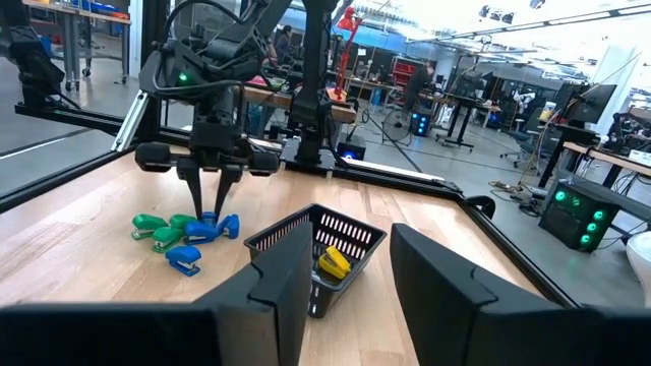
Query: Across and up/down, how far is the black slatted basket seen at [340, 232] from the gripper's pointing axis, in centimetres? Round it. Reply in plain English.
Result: Aligning the claw with the black slatted basket seen at [340, 232] in the gripper's frame takes 1 cm to the right and 17 cm down.
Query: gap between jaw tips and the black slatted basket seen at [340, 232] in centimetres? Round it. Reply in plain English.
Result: About 35 cm from the black slatted basket seen at [340, 232].
